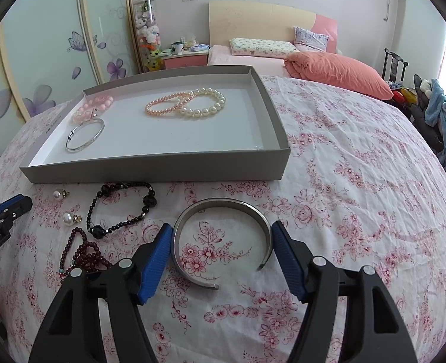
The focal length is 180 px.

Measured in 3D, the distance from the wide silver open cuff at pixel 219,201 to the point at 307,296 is 3.5 in.
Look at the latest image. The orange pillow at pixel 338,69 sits 29.8 in from the camera.
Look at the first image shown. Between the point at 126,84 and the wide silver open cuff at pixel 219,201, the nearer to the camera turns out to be the wide silver open cuff at pixel 219,201.
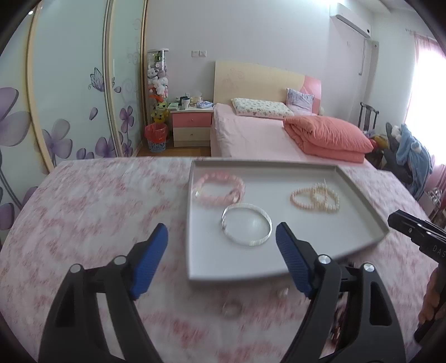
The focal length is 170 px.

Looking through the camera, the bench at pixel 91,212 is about 8.7 in away.
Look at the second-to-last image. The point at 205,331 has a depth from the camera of 3.2 in.
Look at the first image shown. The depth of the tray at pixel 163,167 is 5.2 in.
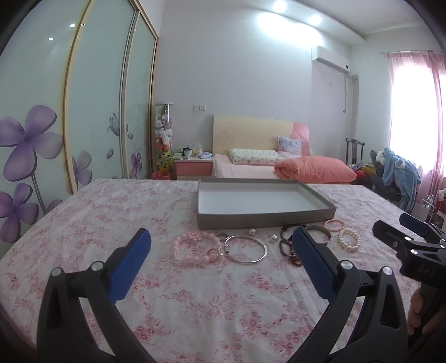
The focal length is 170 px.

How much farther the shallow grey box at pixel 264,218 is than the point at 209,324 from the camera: 7.1 in.
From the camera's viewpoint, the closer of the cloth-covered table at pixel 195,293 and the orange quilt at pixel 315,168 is the cloth-covered table.
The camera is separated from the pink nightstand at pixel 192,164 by 82.0 in.
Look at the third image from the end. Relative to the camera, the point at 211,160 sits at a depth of 5.0 in.
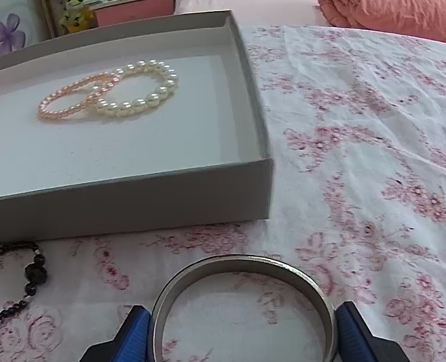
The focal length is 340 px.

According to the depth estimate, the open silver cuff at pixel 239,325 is 4.6 in from the camera.
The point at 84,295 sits 5.1 in from the camera.
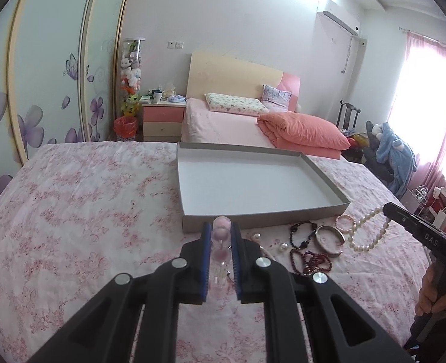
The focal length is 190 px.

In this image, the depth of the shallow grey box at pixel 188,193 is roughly 12.0 in.
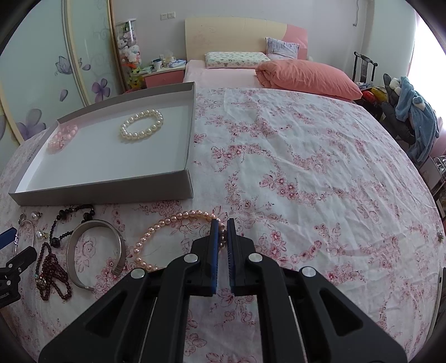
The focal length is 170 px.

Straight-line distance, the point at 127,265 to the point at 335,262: 6.4 in.
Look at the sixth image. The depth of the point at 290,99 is 11.3 in.
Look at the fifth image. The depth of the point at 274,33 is 68.9 in.
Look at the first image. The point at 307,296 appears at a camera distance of 2.3 in.
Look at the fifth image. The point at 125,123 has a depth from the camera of 66.2 in.
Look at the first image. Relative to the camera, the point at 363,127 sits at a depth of 8.2 in.
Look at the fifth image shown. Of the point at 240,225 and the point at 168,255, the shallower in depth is the point at 168,255.
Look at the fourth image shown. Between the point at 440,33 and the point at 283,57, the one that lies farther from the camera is the point at 440,33.
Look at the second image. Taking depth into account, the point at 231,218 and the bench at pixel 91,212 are 9.0 in apart.
